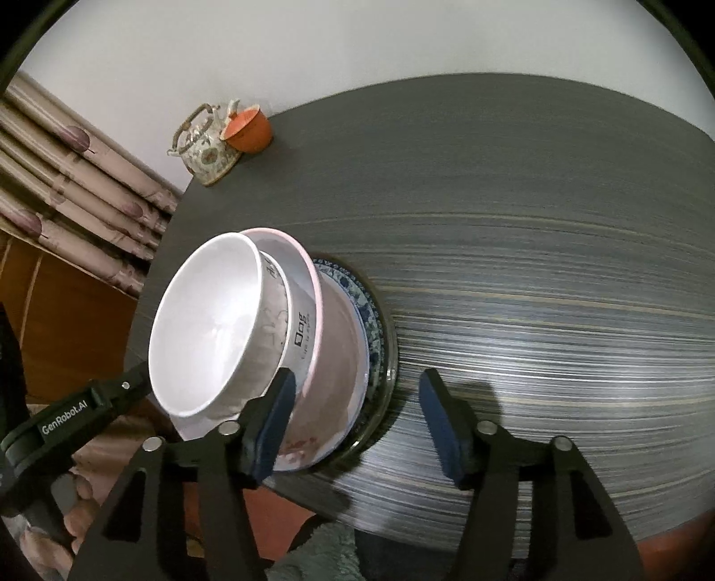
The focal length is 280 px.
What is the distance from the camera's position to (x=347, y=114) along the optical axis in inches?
13.97

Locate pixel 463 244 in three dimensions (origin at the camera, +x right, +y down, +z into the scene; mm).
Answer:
(89, -48, 217)

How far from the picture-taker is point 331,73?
0.356 metres

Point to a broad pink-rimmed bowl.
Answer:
(340, 358)

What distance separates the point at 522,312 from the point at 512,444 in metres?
0.142

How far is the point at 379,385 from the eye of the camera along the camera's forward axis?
18.6 centimetres

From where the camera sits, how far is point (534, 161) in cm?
21.0

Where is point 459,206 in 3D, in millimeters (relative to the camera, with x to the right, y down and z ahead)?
(93, -86, 229)

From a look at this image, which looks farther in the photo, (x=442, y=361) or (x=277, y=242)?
(x=442, y=361)

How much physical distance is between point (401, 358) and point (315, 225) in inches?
6.79

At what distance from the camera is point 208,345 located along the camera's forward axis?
6.64 inches

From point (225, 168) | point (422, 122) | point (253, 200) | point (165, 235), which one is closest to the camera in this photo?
point (422, 122)

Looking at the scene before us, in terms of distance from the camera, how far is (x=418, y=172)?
260 mm

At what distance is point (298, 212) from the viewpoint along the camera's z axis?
314mm

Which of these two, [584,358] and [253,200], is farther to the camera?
[253,200]

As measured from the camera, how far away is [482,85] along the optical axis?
27.2cm

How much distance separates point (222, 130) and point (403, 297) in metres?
0.451

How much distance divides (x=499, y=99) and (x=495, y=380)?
1.118 feet
